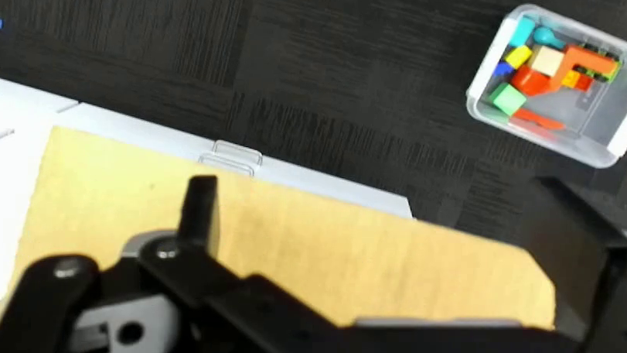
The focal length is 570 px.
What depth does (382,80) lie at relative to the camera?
1331 mm

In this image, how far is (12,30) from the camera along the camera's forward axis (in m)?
1.344

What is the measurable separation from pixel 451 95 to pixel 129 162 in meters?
1.169

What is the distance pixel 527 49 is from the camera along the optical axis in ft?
4.155

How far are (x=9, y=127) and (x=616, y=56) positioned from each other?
4.053ft

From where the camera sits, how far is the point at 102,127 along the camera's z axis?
3.764 feet

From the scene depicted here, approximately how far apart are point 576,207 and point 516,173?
1.310 m

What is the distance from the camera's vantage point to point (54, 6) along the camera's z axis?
131.9 centimetres

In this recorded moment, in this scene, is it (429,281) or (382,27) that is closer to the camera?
(429,281)

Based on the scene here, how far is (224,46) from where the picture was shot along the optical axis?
1.325 metres

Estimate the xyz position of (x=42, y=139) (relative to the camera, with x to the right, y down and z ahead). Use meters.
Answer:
(-0.499, -0.067, 1.004)

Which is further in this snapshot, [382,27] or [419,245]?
[382,27]

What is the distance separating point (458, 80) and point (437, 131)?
12.6cm

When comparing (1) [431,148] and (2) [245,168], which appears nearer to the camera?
(2) [245,168]

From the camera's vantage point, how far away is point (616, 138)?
122.7 centimetres

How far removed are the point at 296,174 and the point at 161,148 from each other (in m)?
0.295

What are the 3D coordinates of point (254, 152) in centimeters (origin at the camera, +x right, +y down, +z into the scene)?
(-12.9, -5.2, 122.1)

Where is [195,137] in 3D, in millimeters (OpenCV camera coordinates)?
(-271, -89, 1275)

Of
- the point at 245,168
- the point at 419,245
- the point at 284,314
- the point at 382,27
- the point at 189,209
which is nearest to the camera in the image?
the point at 284,314

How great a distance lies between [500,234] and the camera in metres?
1.441

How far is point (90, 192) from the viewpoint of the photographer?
9.98 inches

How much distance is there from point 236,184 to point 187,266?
0.130 metres

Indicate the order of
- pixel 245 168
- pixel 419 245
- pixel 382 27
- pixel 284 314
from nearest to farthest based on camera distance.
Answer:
pixel 284 314 → pixel 419 245 → pixel 245 168 → pixel 382 27
